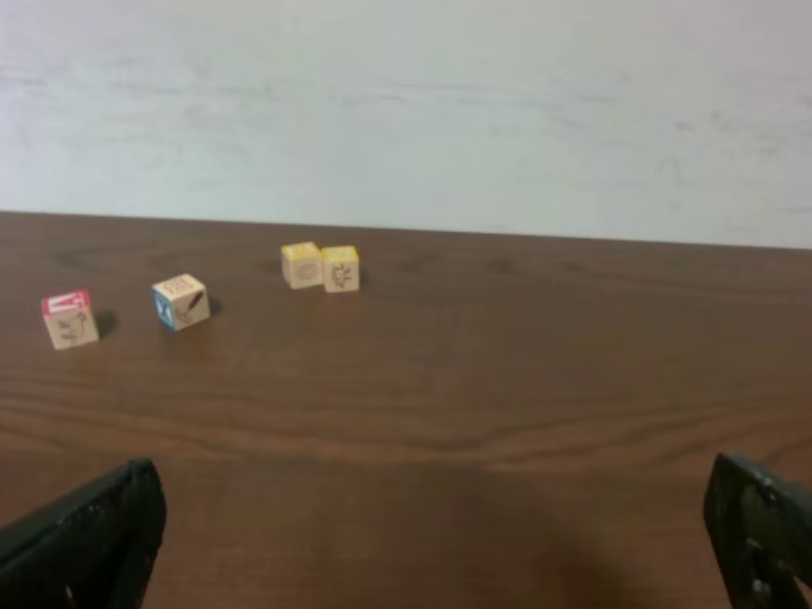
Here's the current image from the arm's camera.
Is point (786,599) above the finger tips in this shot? No.
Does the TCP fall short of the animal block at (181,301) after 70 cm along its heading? no
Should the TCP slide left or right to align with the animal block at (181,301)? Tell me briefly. Left, judging by the image.
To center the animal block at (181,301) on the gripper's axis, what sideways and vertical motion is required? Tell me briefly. Shift 18.3 cm to the left and 9.9 cm down.
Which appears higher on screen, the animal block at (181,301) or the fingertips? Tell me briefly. In the picture, the animal block at (181,301) appears higher than the fingertips.
